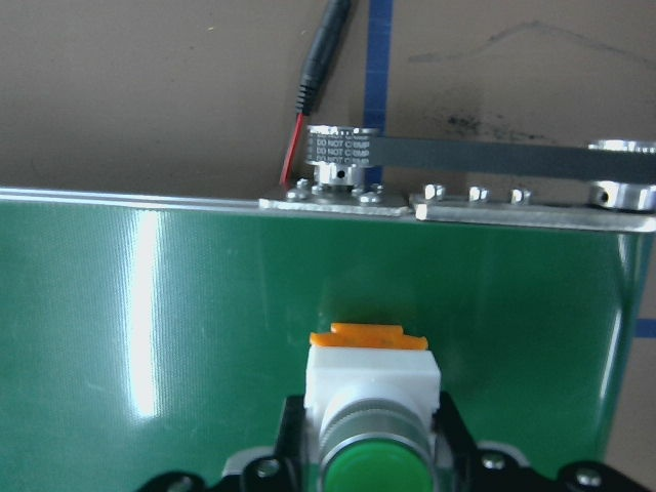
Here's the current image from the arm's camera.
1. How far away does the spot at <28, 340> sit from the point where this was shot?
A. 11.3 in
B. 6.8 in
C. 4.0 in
B. 6.8 in
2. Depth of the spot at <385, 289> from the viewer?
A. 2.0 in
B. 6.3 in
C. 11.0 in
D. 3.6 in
B. 6.3 in
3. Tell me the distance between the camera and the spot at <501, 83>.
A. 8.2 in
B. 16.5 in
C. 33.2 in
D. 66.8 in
A. 8.2 in
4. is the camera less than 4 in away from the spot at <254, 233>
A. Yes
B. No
B. No
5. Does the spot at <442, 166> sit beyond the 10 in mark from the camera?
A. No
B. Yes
A. No
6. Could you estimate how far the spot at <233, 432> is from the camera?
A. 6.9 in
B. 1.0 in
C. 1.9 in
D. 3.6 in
A. 6.9 in
